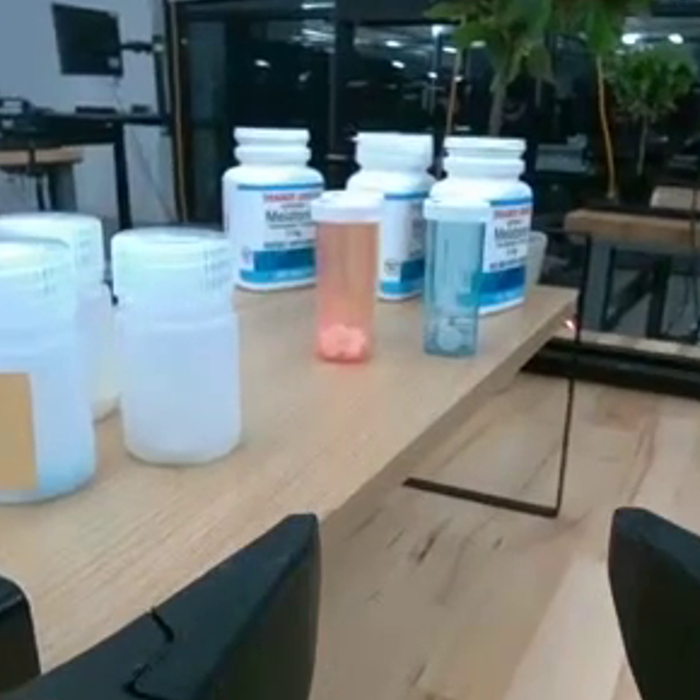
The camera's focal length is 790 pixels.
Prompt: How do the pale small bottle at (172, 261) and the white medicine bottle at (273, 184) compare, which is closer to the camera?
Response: the pale small bottle

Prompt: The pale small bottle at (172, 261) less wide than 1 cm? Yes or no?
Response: No

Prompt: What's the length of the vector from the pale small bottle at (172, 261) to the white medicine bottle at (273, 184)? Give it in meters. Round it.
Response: I'd say 0.35 m.

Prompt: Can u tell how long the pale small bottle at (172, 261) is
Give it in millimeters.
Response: Somewhere around 62 mm.

